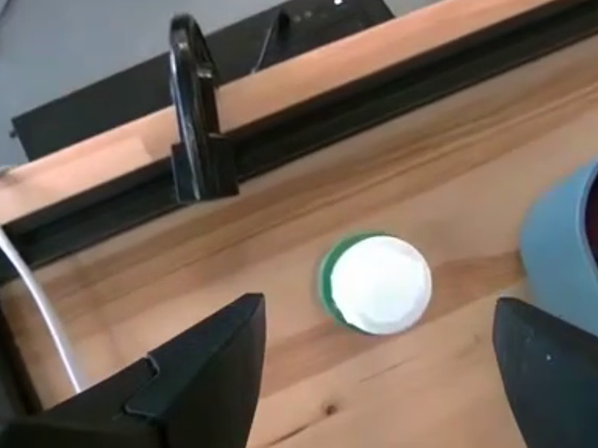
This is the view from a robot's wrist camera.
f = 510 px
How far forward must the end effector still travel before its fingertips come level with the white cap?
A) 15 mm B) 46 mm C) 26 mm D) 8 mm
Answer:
C)
